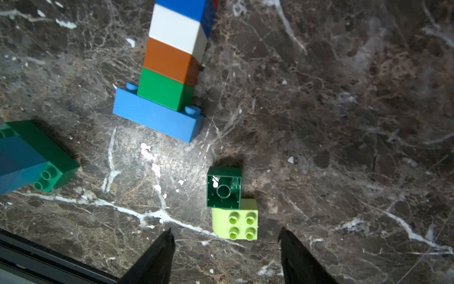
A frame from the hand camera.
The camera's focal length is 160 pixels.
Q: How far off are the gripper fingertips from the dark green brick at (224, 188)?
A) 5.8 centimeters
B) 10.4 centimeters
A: A)
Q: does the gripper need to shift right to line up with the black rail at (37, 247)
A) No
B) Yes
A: A)
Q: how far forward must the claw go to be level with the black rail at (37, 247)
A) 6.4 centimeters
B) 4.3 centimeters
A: A)
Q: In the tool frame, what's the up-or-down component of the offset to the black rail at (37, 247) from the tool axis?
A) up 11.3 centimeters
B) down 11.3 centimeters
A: B)
